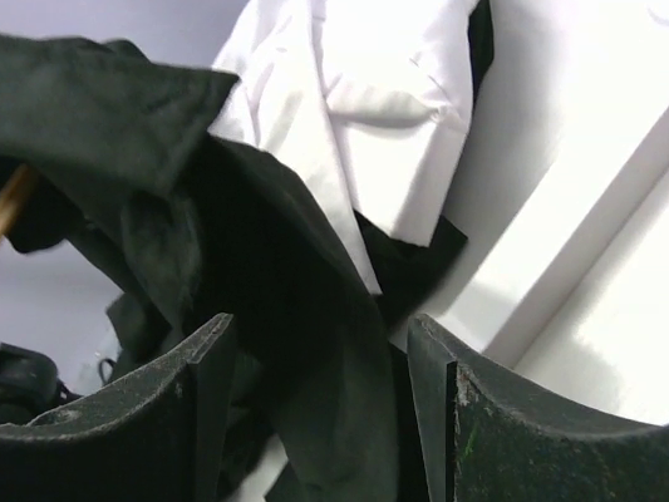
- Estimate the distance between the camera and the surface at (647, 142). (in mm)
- 176 millimeters.
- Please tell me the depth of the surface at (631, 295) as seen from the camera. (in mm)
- 170 millimeters.
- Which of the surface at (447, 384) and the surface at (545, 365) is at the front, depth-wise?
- The surface at (447, 384).
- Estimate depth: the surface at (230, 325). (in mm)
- 134 millimeters.
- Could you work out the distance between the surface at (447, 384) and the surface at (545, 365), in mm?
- 103 millimeters.
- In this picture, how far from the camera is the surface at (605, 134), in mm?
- 188 millimeters.
